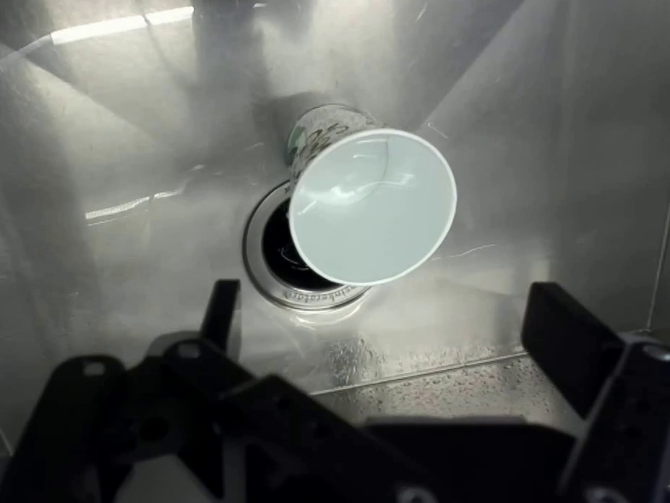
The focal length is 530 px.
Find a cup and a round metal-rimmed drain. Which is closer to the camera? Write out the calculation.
Cup: pixel (372, 185), depth ≈ 27.9 cm
Round metal-rimmed drain: pixel (285, 279), depth ≈ 41.1 cm
Comparison: 27.9 < 41.1
Closer to the camera: cup
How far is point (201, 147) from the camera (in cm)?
35.7
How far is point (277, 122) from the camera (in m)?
0.357
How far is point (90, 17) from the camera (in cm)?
31.5
